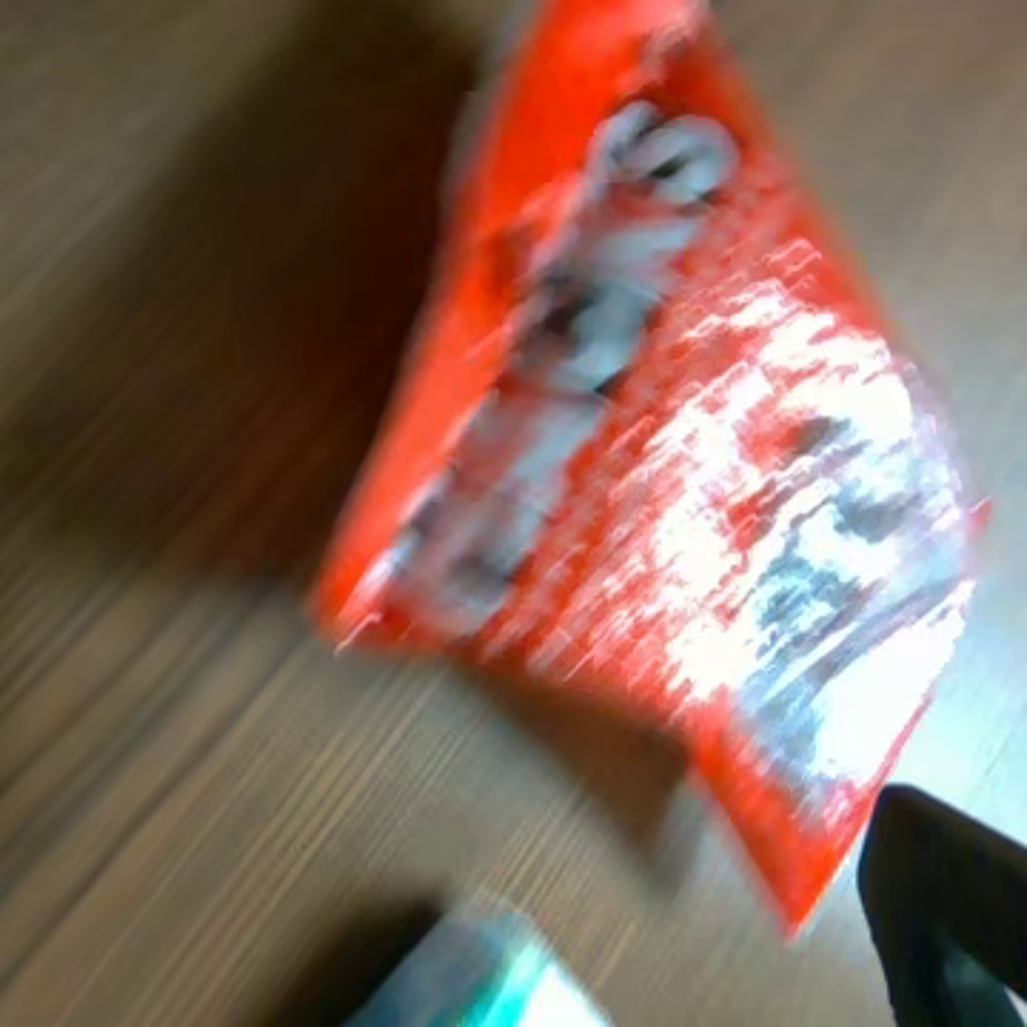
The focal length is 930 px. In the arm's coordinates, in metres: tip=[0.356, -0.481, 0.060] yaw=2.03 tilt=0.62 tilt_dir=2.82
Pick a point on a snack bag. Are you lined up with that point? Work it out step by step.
Snack bag: at (654, 523)
Spot straight below the gripper: (230, 707)
Gap right in the image ~ 0.055 m
Gap up in the image ~ 0.032 m
Image right, in the arm's axes = (cos(yaw), sin(yaw)) = (cos(2.03), sin(2.03)) = (-0.443, 0.896)
Image up, in the arm's axes = (-sin(yaw), cos(yaw)) = (-0.896, -0.443)
Move = gap right * image right + gap up * image up = 0.055 * (-0.443, 0.896) + 0.032 * (-0.896, -0.443) = (-0.053, 0.035) m
Target = tip + move = (0.356, -0.481) + (-0.053, 0.035) = (0.303, -0.446) m
Length of the move = sqrt((-0.053)**2 + 0.035**2) = 0.064 m
Lined up (within 0.02 m)? 0.064 >= 0.02, so no
